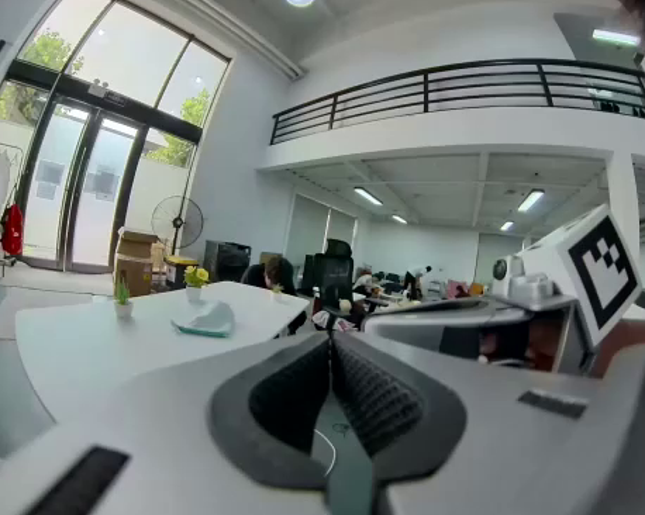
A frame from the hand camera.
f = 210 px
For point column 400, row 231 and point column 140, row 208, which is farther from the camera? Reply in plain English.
Point column 400, row 231 is further away.

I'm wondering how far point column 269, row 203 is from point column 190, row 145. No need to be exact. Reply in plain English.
About 1.9 meters, straight-line.

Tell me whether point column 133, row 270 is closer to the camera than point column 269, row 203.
yes

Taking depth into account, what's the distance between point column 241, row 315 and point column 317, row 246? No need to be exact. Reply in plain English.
roughly 5.0 meters

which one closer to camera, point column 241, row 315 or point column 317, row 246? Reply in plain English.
Pretty sure it's point column 241, row 315.

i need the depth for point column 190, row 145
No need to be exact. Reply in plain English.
Its depth is about 3.1 meters.

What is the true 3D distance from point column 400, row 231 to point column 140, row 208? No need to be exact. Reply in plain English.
Approximately 6.6 meters.

